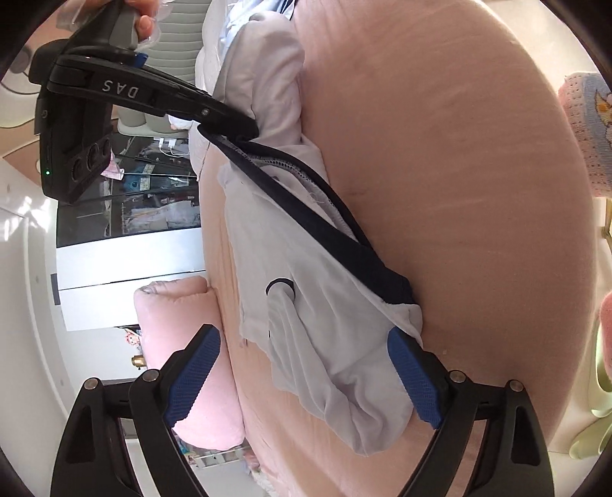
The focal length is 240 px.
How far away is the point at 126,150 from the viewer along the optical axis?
1.652 meters

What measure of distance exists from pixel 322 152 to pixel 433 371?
189 millimetres

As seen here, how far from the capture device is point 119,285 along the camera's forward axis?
1564mm

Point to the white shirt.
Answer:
[329, 344]

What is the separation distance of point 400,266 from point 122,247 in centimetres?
217.0

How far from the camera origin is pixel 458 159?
0.302ft

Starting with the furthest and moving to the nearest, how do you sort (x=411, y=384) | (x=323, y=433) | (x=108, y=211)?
(x=108, y=211) > (x=323, y=433) > (x=411, y=384)

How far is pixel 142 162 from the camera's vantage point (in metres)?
1.754

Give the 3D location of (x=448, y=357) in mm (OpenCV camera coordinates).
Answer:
(85, 56, 110)

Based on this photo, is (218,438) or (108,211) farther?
(108,211)

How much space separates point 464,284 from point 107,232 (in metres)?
2.360

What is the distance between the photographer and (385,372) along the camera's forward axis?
0.470 feet

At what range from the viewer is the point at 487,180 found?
0.080 m

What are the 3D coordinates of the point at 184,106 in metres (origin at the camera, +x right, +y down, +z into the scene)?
(-0.093, -0.122, 0.139)

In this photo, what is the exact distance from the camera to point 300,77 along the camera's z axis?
20.5 centimetres

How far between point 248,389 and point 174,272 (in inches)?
59.99

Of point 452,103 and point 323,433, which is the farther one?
point 323,433

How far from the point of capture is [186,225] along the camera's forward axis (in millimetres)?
1956
